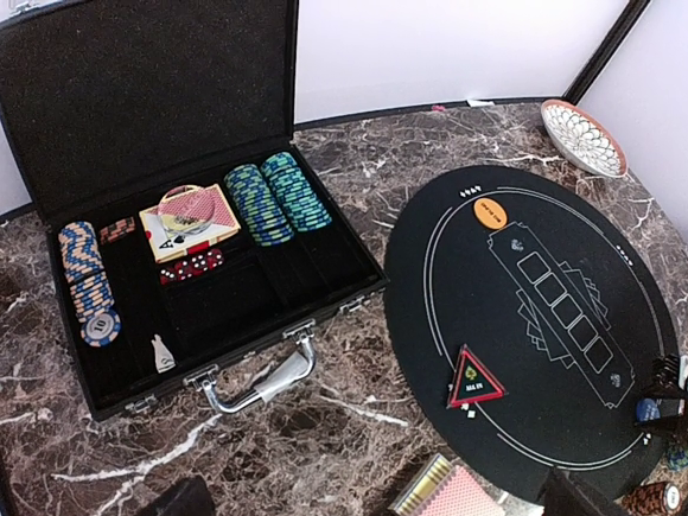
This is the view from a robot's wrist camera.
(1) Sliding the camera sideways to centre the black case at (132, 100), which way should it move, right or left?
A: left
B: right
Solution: A
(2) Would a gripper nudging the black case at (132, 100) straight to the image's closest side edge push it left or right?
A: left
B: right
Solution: A
